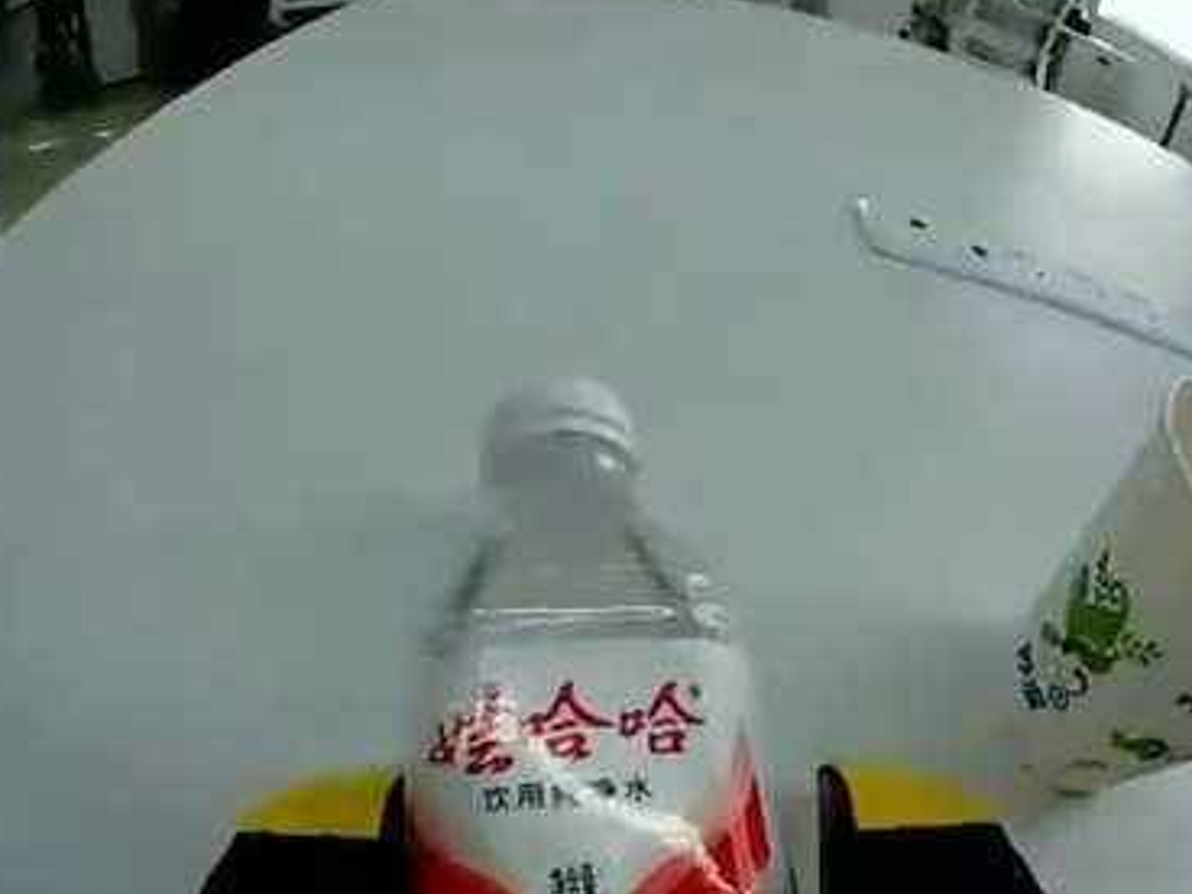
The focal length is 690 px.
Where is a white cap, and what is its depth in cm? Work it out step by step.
Pixel: (574, 406)
Edge pixels: (487, 426), (626, 413)
Size in the image = √((626 - 487)² + (426 - 413)²) = 140 px
Actual size ≈ 2.8 cm
Distance from the camera = focal length · actual size / size in the image = 690 · 2.8 / 140 = 13.8 cm
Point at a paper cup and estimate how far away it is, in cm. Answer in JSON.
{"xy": [1164, 688], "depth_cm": 8.8}
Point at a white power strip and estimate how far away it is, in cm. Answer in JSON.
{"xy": [911, 238], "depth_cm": 28.6}
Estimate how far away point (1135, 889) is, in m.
0.109
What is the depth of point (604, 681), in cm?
8.3
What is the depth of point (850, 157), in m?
0.344
